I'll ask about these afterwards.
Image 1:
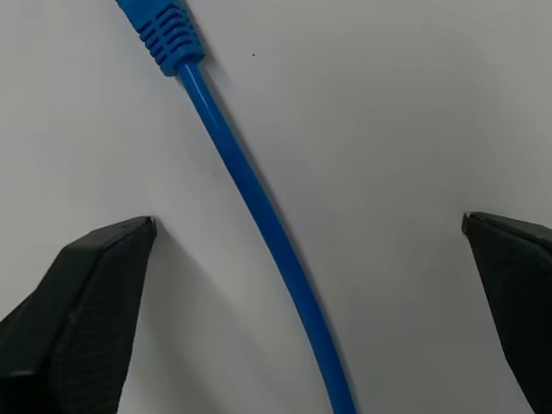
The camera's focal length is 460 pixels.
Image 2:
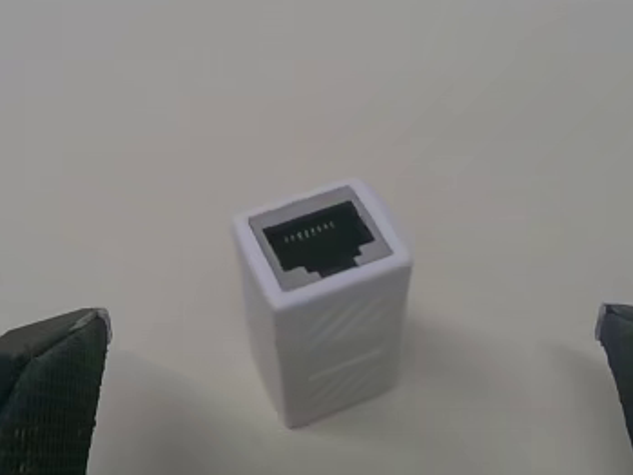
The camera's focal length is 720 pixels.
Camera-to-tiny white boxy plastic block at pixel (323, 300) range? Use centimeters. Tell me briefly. Roughly 9.3 centimetres from the viewpoint.
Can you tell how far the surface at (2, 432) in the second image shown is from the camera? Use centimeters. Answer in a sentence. It's roughly 6.4 centimetres from the lens.
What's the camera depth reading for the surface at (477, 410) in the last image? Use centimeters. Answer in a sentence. Its depth is about 11.7 centimetres.
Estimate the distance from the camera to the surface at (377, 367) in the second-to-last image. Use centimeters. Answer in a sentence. The depth is 10.8 centimetres.
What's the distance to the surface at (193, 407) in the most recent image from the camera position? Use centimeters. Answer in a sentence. The camera is 11.7 centimetres from the surface at (193, 407) in the most recent image.
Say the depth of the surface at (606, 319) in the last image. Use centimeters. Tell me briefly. About 10.0 centimetres.
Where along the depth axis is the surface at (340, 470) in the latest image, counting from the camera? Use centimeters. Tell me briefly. Close to 11.1 centimetres.
